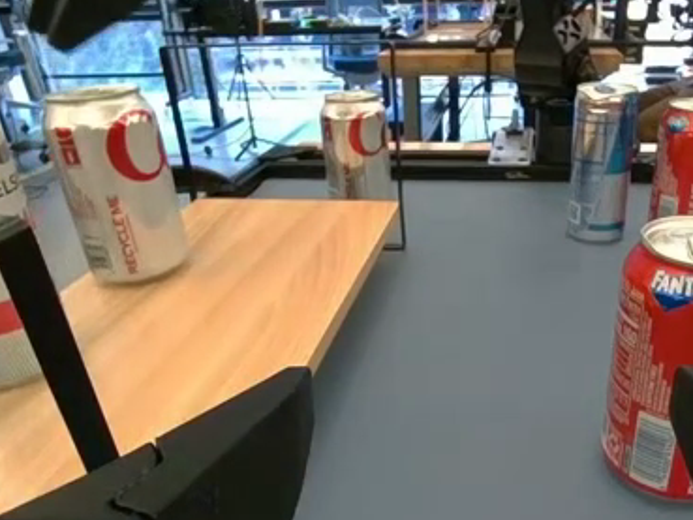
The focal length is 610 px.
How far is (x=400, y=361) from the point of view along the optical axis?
1.297 ft

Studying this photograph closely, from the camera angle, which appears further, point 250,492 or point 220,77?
point 220,77

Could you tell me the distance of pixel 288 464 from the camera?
0.094 metres

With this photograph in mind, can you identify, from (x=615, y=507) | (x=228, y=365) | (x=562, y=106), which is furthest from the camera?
(x=562, y=106)

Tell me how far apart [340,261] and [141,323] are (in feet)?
0.443

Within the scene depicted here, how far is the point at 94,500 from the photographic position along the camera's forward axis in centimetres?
6.4

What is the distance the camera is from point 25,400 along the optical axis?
317mm

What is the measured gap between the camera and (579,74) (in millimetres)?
656

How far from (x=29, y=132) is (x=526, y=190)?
151.01 inches

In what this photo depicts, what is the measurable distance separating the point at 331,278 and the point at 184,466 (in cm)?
34.3

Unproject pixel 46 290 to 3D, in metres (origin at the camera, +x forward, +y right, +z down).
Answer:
(0.147, -0.067, 0.007)

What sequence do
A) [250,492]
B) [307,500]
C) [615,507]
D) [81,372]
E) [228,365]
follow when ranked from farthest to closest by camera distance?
[228,365]
[307,500]
[615,507]
[81,372]
[250,492]

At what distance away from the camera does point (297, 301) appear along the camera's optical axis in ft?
1.278

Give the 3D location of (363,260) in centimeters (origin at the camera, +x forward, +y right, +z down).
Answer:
(43.8, 1.4, 0.0)

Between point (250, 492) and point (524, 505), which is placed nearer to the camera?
point (250, 492)

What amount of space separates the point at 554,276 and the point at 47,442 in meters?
0.362

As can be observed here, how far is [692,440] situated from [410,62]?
6.348 feet

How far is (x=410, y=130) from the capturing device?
6.252ft

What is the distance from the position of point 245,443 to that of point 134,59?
187.00 inches

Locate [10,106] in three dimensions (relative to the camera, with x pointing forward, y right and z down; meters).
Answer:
(4.039, -2.004, -0.924)

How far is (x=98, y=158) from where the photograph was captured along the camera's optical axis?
1.237 feet

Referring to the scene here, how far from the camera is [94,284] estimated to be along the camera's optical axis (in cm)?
43.2

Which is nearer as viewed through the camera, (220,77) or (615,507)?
(615,507)
